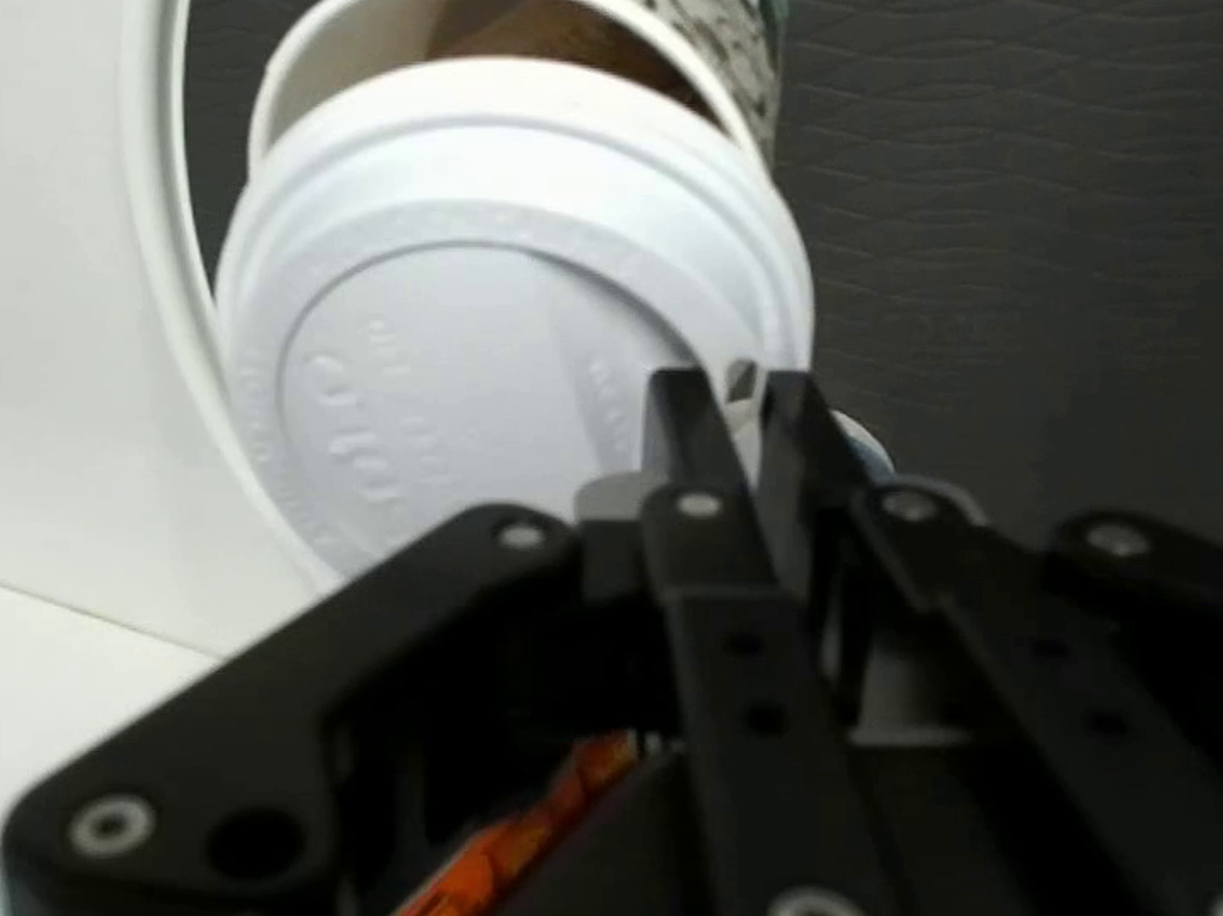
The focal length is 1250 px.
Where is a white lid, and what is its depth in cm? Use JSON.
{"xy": [511, 237], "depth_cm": 15.8}
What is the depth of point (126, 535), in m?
0.476
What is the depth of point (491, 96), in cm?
16.0
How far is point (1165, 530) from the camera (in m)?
0.122
